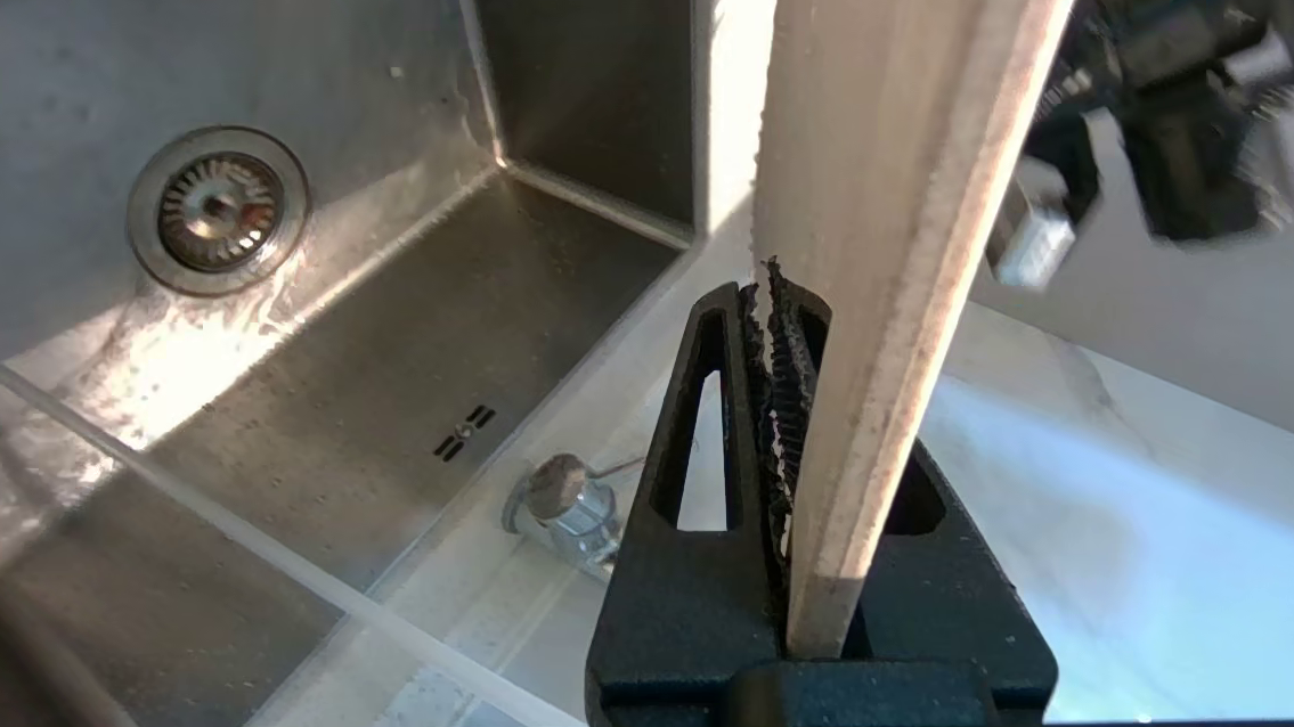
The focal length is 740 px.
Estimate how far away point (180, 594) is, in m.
0.44
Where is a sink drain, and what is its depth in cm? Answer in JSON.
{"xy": [217, 204], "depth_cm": 47.5}
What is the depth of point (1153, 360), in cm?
67.1
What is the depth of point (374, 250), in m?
0.59
